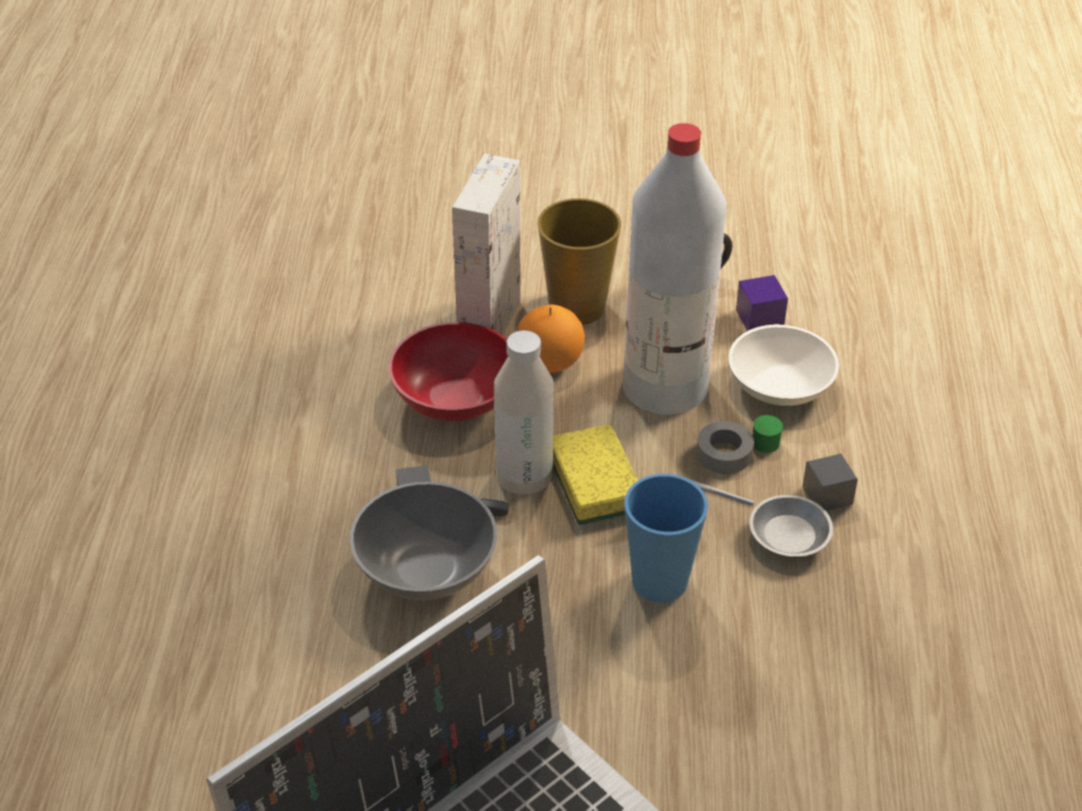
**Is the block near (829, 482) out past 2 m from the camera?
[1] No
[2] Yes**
[1] No

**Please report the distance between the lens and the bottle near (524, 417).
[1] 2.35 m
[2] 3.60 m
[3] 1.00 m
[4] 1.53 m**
[4] 1.53 m

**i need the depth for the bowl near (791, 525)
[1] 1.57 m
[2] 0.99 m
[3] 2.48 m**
[1] 1.57 m

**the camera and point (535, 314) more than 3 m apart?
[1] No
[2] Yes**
[1] No

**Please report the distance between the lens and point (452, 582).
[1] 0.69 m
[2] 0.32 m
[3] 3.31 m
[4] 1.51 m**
[4] 1.51 m

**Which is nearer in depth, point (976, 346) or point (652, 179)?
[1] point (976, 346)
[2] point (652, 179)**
[2] point (652, 179)

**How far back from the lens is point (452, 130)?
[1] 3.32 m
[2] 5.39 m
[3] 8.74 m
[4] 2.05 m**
[4] 2.05 m

